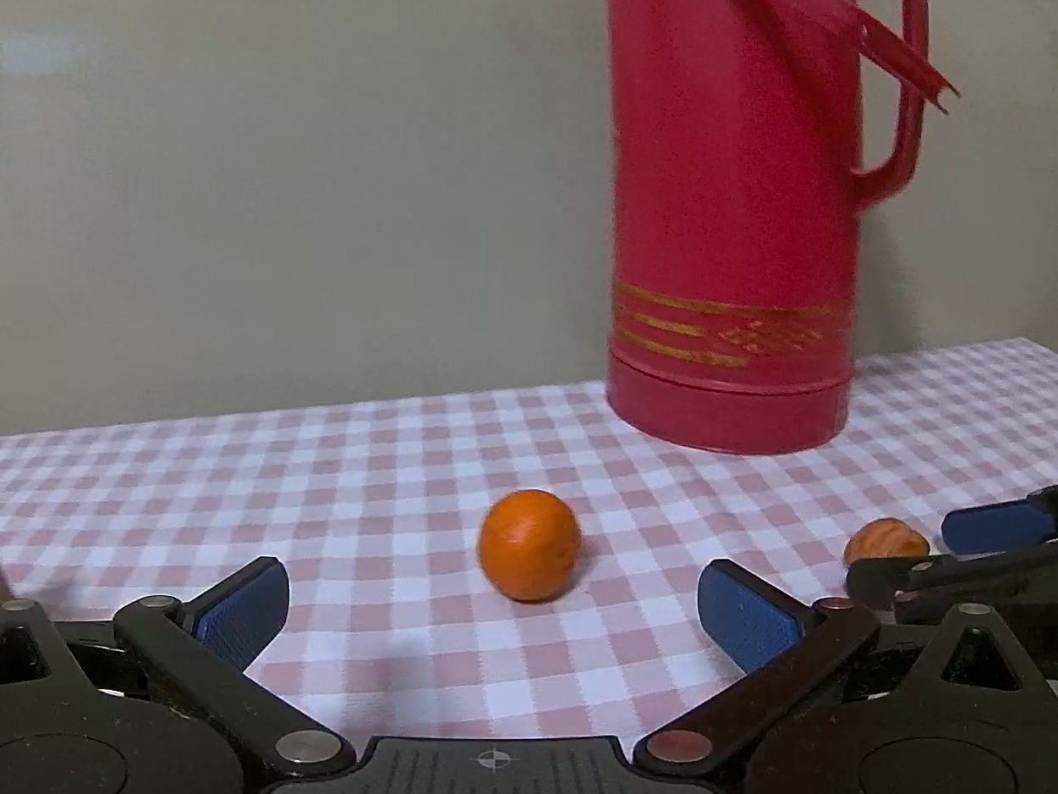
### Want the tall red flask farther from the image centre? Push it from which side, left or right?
Left

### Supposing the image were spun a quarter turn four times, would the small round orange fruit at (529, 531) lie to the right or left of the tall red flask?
Left

